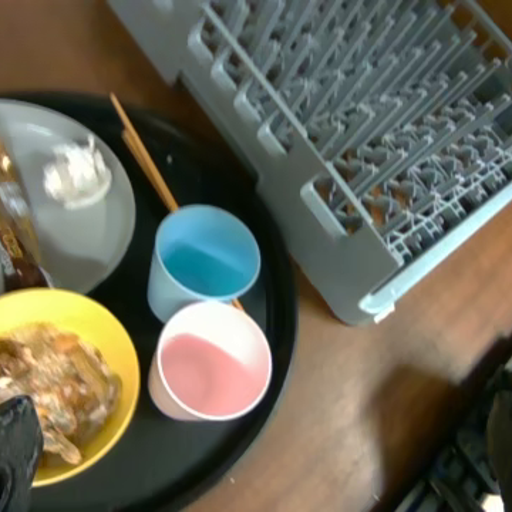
Would moving the gripper right in the camera's view bring it closer to the blue cup? Format: JSON
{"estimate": "no"}
Would lifting the yellow bowl at (x=61, y=307) straight up in the picture leave it on the right side of the image? Format: JSON
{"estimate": "no"}
